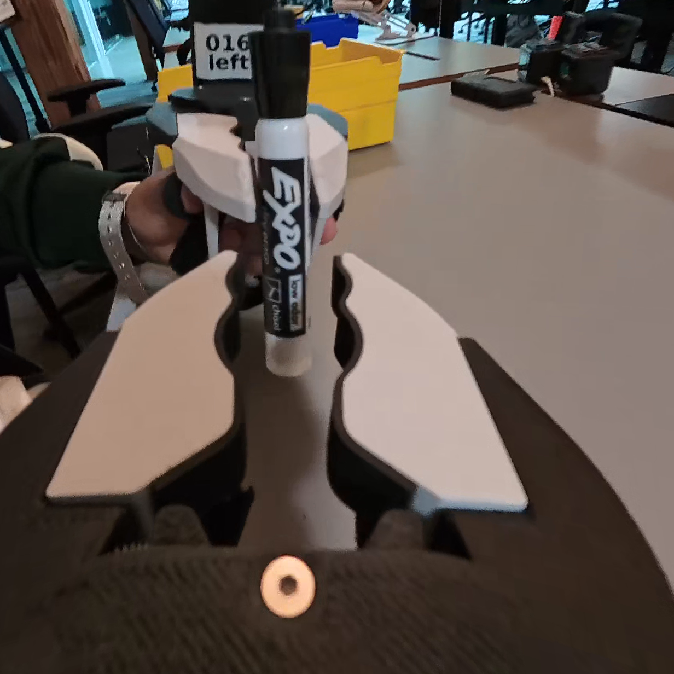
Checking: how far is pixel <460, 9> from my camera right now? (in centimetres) Looks like 275.7 centimetres.
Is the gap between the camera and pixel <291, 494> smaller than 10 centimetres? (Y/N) N
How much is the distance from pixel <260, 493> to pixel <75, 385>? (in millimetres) They're about 142 millimetres apart.
